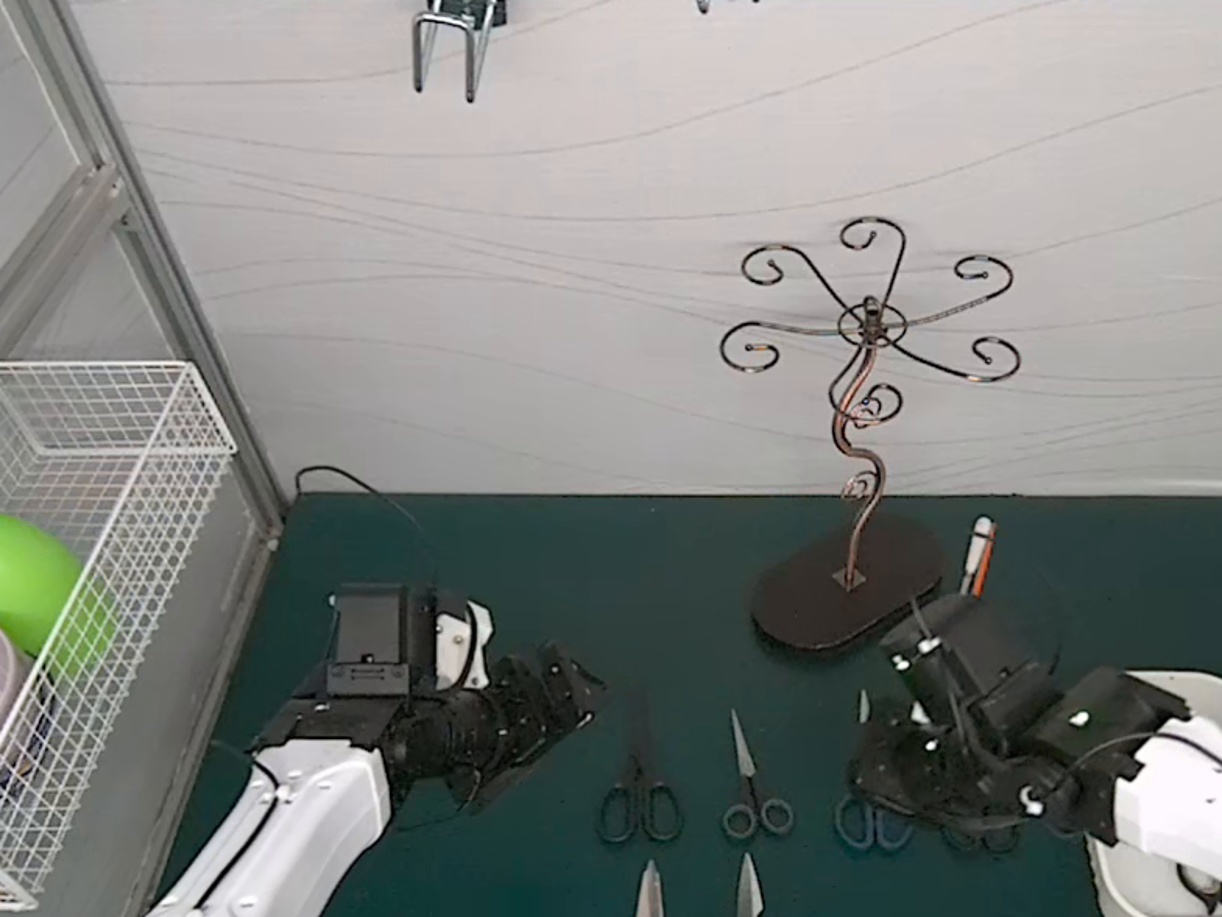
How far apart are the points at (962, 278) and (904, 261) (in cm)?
5.3
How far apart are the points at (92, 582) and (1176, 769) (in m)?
0.601
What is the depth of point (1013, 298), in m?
0.928
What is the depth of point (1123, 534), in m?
1.208
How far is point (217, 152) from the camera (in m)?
0.962
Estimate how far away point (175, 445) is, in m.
0.746
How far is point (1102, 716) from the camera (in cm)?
59.3
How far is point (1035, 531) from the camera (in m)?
1.217
